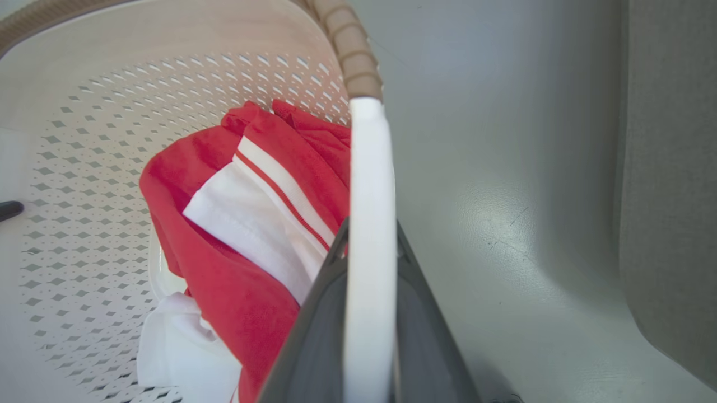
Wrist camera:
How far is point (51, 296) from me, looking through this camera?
About 19.0 cm
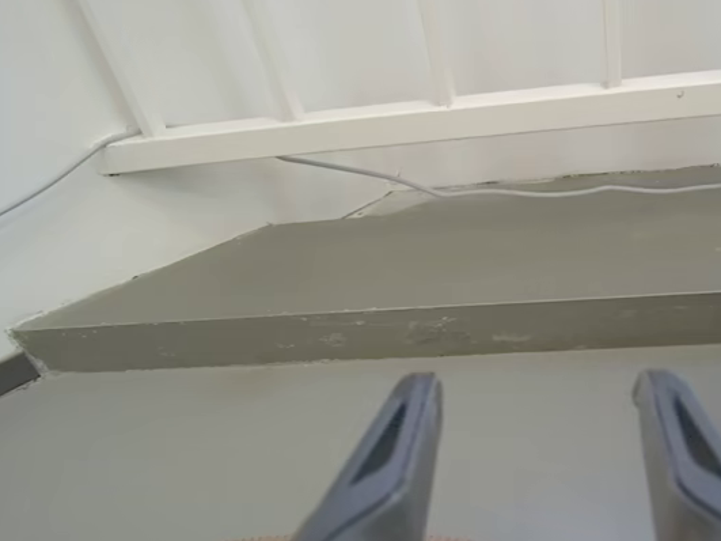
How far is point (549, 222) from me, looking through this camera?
About 87.3 cm
